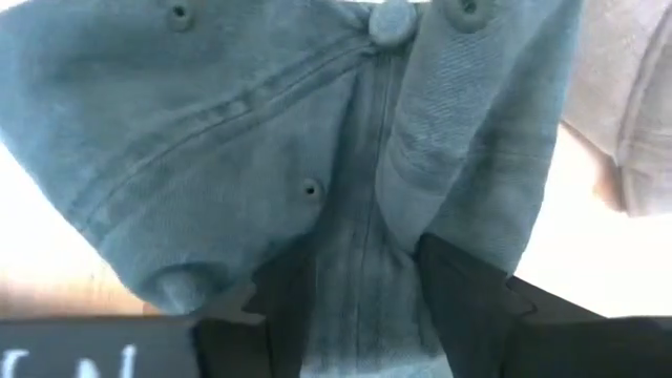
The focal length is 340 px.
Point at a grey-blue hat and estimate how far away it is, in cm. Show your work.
Pixel: (294, 159)
Edge pixels: (40, 188), (543, 188)
Span in the image = 543 - 40 = 503 px
True span ≈ 13.7 cm
Distance from the camera = focal length · true span / span in the image = 340 · 13.7 / 503 = 9.3 cm
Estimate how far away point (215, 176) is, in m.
0.093
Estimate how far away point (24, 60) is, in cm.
8.2
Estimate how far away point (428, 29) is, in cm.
8.2
